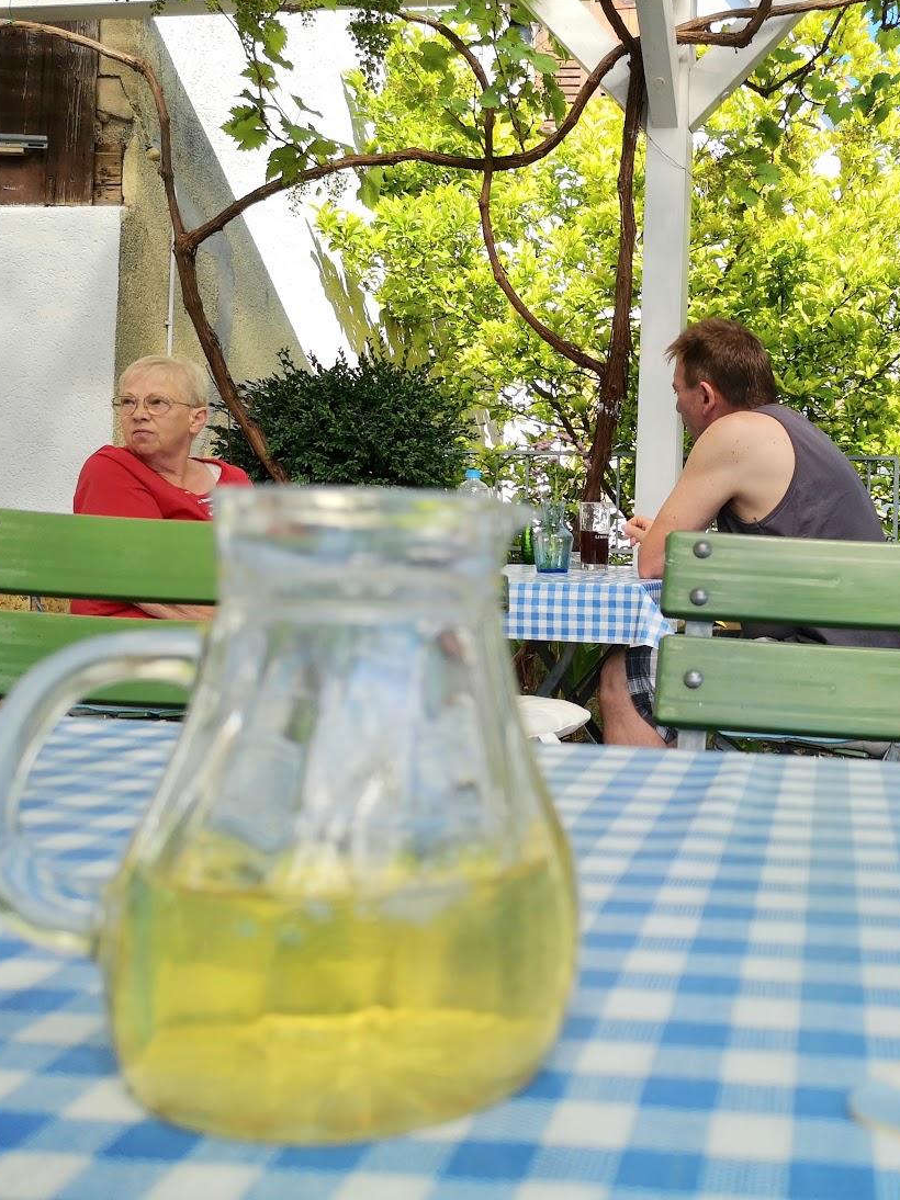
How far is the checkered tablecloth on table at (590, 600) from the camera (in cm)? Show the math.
Endpoints: (506, 614), (676, 622)
True span ~ 38.7 cm
Apparent span = sqrt((676 - 506)**2 + (622 - 614)**2) = 170 px
Focal length ~ 1390 px
Distance from the camera = focal length * true span / apparent span = 1390 * 38.7 / 170 = 316.4 cm
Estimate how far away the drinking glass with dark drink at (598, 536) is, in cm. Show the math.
Endpoints: (596, 501), (596, 570)
True span ~ 19.5 cm
Apparent span = 570 - 501 = 69 px
Distance from the camera = focal length * true span / apparent span = 1390 * 19.5 / 69 = 392.8 cm
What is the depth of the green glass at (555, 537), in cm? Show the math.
Endpoints: (552, 501), (552, 574)
True span ~ 18.5 cm
Apparent span = 574 - 501 = 73 px
Distance from the camera = focal length * true span / apparent span = 1390 * 18.5 / 73 = 352.3 cm
